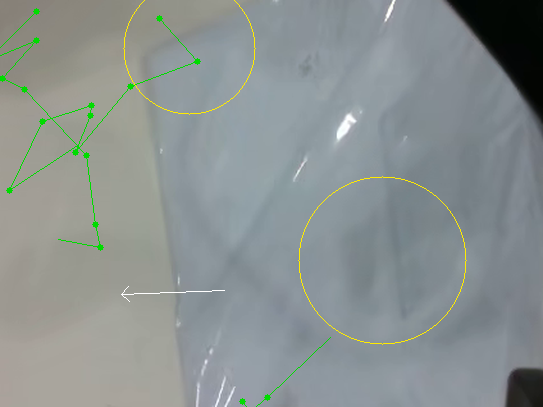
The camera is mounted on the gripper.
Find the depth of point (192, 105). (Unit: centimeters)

About 37.5 centimetres.

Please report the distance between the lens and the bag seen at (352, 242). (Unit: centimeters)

About 31.0 centimetres.

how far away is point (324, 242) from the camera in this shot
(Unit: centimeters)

About 31.6 centimetres.

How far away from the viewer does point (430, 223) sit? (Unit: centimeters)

About 29.9 centimetres.

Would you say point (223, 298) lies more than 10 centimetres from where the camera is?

Yes.

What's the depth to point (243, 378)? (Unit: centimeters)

About 30.8 centimetres.

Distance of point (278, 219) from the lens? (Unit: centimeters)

About 33.0 centimetres.

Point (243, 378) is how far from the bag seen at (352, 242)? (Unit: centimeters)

About 6.9 centimetres.

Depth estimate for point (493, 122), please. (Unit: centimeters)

About 30.6 centimetres.

